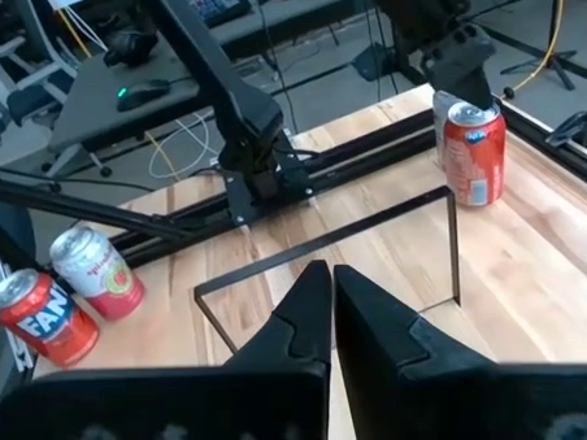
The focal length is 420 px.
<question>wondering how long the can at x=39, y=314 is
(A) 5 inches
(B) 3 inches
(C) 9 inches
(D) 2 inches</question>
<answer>(A)</answer>
